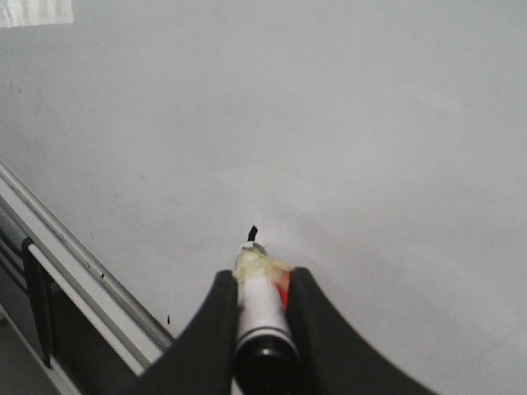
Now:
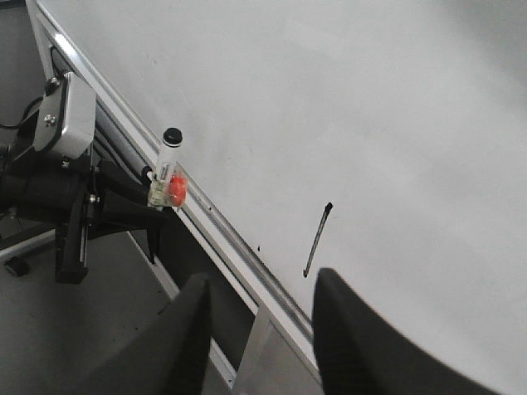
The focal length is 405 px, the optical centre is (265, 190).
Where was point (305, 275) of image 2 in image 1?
hidden
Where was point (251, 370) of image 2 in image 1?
out of view
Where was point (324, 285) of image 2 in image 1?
on the gripper
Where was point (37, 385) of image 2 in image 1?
out of view
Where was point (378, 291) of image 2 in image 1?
hidden
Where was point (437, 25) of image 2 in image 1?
out of view
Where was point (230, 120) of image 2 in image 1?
[111, 140]
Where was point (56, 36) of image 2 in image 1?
out of view
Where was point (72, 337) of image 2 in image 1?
out of view
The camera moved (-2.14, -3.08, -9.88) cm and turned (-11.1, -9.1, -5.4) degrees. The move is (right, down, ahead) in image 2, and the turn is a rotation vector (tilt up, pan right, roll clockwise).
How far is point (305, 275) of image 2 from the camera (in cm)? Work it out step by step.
Match in image 1: hidden, so can't triangulate
Depth by eye ≈ 37.9 cm
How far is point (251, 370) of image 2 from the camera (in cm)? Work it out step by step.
Match in image 1: out of view, so can't triangulate
Depth by eye ≈ 62.8 cm
